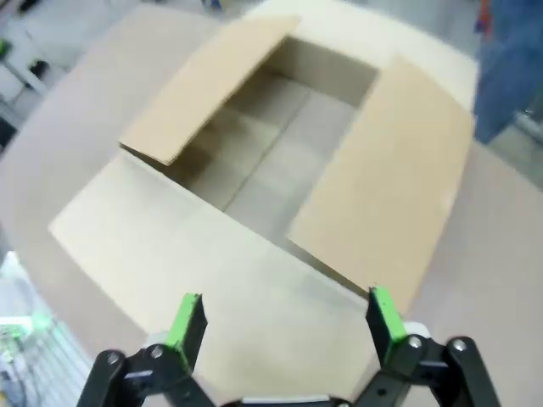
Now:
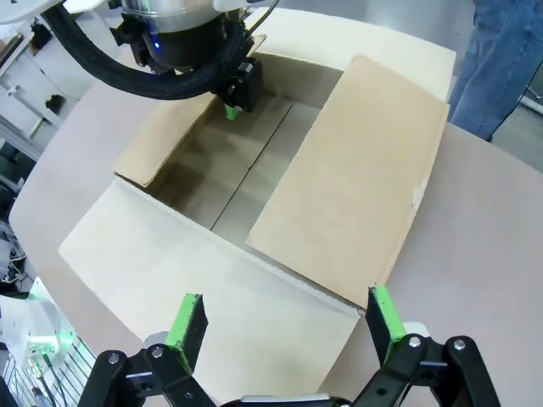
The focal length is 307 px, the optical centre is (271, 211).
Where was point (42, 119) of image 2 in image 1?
[25, 85]
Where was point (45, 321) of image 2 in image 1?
[17, 301]
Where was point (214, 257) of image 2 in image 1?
[238, 248]
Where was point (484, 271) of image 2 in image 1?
[488, 279]
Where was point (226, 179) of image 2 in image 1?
[236, 162]
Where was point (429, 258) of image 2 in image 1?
[440, 262]
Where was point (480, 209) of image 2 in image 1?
[488, 219]
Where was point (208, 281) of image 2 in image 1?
[230, 274]
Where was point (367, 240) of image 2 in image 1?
[405, 242]
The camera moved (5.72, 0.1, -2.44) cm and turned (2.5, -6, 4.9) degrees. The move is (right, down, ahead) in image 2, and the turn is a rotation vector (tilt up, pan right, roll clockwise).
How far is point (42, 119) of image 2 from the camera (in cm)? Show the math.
Match in image 1: (25, 85)
Lens distortion: too large to triangulate
Depth by eye ≈ 225.2 cm
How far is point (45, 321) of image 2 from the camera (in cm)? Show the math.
Match in image 1: (17, 301)
Lens distortion: too large to triangulate
Depth by eye ≈ 54.6 cm
